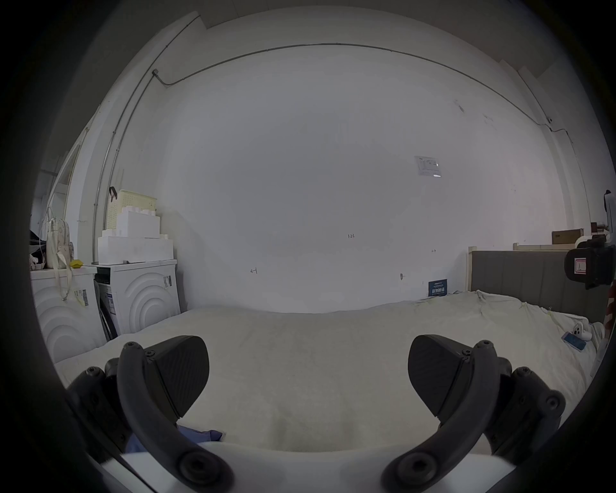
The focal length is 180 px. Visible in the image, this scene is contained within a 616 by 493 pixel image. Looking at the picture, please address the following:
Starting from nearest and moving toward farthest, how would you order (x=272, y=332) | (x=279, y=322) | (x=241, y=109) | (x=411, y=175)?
1. (x=272, y=332)
2. (x=279, y=322)
3. (x=411, y=175)
4. (x=241, y=109)

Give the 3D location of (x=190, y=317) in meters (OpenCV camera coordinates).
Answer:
(-0.689, 0.408, 0.863)

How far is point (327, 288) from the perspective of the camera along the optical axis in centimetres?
114.0

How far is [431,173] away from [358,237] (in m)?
0.80

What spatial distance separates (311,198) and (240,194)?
0.50m

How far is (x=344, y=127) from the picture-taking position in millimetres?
1150

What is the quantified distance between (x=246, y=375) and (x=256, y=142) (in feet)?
4.61

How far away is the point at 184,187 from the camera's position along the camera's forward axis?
48.26 inches

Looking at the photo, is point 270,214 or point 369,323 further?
point 270,214

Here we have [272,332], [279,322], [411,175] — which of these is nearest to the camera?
[272,332]

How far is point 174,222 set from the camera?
1.23 m

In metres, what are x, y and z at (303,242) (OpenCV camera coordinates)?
(-0.031, -0.031, 1.157)

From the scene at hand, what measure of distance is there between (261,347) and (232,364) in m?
0.16

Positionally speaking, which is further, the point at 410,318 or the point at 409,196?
the point at 409,196

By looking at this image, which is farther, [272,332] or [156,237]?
[156,237]

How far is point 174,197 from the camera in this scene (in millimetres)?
1231

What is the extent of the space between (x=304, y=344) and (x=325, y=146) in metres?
1.22

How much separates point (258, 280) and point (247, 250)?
21.3cm

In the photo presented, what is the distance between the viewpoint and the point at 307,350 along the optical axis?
622mm

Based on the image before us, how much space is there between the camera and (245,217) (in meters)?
1.19

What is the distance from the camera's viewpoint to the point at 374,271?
112.5 centimetres

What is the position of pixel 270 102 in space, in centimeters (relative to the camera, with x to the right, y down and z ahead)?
(-32.1, -121.6, 118.9)

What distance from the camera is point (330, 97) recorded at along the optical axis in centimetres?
115.8
